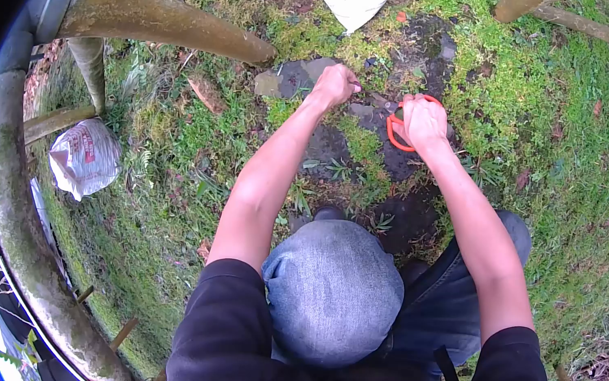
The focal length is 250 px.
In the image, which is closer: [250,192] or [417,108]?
[250,192]

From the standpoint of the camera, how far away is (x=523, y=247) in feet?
0.901

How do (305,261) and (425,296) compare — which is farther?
(425,296)

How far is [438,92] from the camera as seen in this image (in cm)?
46.3

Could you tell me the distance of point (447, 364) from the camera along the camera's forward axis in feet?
0.842

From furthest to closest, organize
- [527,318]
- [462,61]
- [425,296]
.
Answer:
[462,61] > [425,296] > [527,318]

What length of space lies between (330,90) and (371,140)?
162 mm

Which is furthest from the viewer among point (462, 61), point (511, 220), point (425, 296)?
point (462, 61)

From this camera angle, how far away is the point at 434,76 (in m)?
0.454

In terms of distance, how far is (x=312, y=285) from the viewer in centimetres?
18.2

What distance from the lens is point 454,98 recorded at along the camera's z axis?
1.501 feet

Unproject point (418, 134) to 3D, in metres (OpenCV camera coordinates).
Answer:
(0.189, -0.098, 0.383)

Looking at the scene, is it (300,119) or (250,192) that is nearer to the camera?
(250,192)

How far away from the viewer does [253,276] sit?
25.3 cm

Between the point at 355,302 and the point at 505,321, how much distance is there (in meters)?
0.210

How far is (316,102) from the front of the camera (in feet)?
1.383

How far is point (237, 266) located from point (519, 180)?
66.1 cm

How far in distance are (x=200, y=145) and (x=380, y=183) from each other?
1.813 feet

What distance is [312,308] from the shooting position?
177 millimetres

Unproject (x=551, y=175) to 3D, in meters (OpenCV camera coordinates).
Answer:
(0.650, -0.059, 0.424)

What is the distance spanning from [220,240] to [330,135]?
0.363 meters

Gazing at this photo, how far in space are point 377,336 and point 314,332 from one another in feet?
0.187

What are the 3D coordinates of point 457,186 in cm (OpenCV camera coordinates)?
(22.5, -1.0, 32.3)
